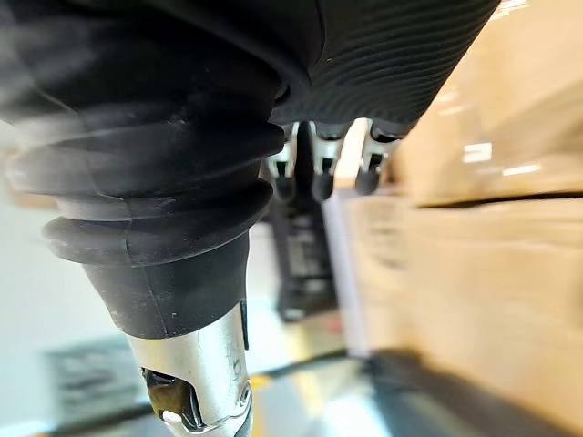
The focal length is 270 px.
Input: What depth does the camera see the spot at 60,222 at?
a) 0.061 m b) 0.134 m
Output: a)
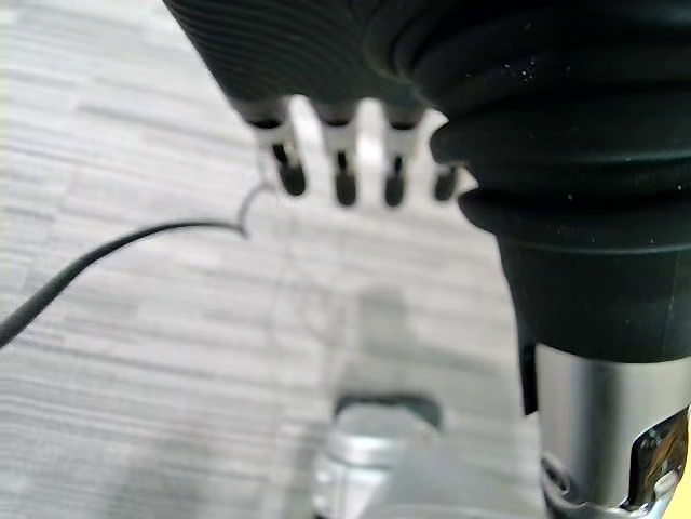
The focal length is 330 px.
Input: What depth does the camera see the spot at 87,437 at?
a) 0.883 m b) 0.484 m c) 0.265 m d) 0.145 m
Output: b)
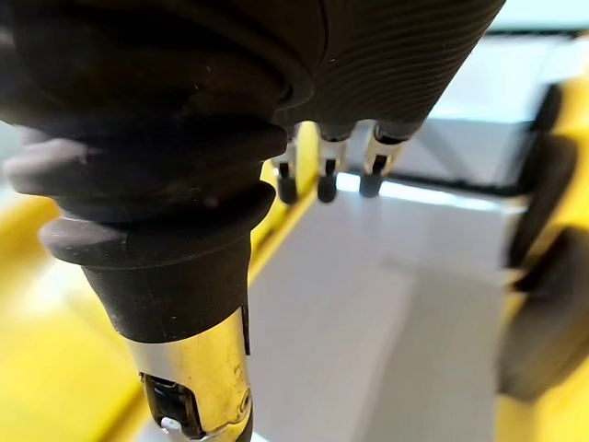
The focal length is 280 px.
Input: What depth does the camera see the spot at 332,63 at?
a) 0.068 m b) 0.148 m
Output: a)
